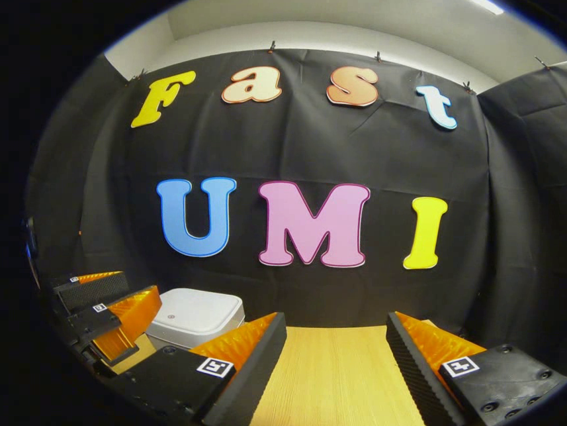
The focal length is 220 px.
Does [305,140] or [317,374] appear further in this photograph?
[305,140]

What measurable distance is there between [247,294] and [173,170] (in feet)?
1.840

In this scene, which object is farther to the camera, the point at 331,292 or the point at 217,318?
the point at 331,292

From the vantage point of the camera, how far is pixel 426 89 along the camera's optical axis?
1.993 ft

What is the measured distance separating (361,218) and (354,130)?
1.124 feet

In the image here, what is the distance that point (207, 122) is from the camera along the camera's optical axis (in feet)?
2.146

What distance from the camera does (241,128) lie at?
653 mm

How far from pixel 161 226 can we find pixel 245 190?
14.15 inches

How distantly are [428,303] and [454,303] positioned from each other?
0.554 feet

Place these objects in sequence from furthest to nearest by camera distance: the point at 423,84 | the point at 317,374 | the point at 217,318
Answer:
the point at 423,84 > the point at 317,374 > the point at 217,318

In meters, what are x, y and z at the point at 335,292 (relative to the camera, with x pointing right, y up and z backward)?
(0.170, -0.312, -0.662)

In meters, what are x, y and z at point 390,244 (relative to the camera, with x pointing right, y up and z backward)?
(0.354, -0.120, -0.630)

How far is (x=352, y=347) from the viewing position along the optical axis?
541mm

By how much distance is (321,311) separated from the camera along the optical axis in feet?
2.221

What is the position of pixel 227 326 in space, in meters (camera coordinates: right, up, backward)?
(-0.116, -0.231, -0.329)

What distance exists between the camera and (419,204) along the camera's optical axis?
2.014 ft

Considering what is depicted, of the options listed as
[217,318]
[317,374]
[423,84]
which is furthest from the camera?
[423,84]

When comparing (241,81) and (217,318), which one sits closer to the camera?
(217,318)

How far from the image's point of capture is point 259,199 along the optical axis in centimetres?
65.9

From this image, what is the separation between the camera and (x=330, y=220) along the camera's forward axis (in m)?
0.636

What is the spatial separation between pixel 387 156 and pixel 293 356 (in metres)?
0.814

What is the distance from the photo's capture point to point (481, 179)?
59.1 cm

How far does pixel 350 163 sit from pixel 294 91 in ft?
1.222
